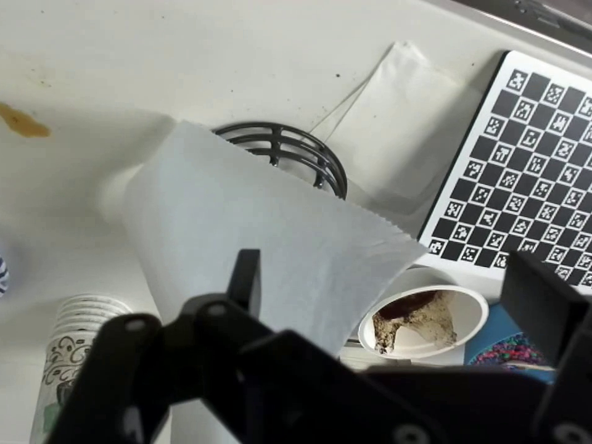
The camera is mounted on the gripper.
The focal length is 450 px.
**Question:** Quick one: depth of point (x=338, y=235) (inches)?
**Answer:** Looks like 9 inches.

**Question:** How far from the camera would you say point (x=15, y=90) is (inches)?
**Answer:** Maybe 14 inches.

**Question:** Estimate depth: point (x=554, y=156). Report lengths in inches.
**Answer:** It's about 16 inches away.

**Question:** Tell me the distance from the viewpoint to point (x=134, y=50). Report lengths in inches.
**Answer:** That's 13 inches.

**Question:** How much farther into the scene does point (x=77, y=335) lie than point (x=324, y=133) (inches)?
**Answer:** Around 4 inches deeper.

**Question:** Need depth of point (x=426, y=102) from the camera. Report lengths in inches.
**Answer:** Somewhere near 15 inches.

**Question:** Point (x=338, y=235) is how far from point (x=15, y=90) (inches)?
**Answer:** The distance is about 11 inches.

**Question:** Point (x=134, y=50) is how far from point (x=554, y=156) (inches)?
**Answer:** Best guess: 14 inches.

